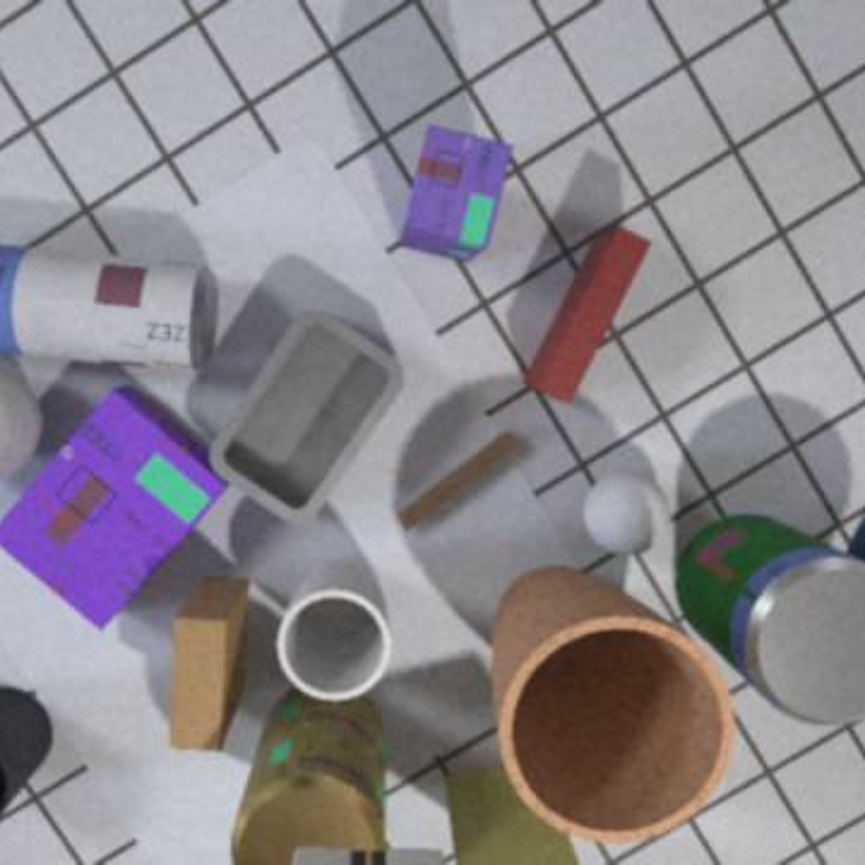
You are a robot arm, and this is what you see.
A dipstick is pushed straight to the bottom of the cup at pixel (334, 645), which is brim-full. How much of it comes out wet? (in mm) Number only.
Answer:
73
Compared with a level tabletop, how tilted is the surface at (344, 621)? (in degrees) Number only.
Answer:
1
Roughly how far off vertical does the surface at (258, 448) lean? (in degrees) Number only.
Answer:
90
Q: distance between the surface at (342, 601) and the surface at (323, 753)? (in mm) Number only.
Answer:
102
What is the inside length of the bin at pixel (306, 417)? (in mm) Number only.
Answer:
83
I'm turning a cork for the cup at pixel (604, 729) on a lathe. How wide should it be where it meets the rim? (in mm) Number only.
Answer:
83
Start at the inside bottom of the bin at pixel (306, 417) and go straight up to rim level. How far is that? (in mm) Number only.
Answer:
33
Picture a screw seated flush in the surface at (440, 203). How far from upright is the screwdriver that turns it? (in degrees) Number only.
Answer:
0
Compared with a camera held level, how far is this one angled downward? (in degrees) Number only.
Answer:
83
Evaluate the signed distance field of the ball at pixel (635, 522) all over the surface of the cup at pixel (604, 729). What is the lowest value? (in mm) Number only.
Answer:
15
